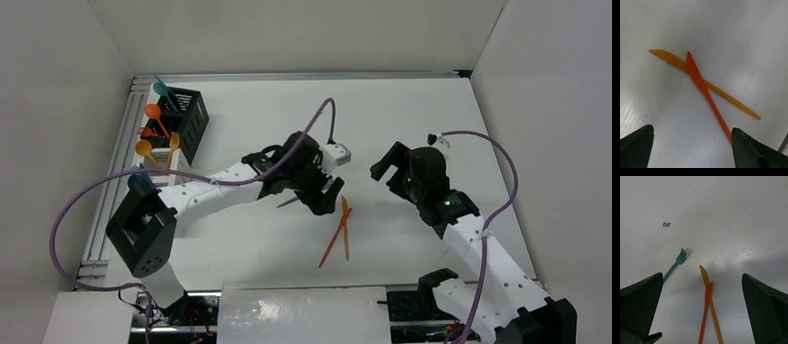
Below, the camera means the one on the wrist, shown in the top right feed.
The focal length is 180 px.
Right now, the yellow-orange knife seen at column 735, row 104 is 135mm from the gripper tips.
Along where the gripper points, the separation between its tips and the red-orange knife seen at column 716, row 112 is 81mm.
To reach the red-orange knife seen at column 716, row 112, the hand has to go right.
